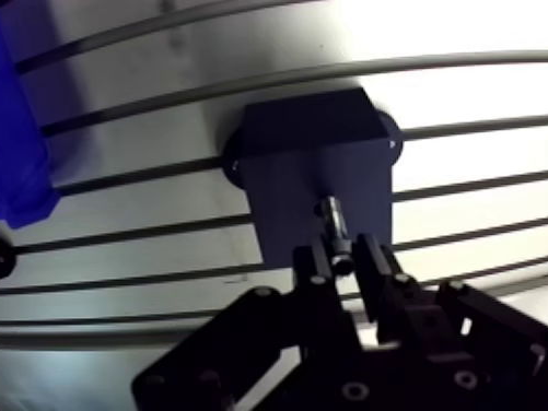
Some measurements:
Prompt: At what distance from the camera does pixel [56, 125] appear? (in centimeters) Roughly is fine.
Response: Roughly 27 cm.

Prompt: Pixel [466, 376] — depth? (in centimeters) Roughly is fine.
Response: Roughly 8 cm.

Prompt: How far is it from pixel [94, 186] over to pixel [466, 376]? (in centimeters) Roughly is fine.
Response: Roughly 28 cm.

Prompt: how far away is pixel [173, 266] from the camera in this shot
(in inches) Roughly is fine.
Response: Roughly 13 in.

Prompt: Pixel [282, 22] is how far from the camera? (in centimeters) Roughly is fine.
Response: Roughly 23 cm.

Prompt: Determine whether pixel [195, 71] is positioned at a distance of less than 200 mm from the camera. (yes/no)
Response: No.

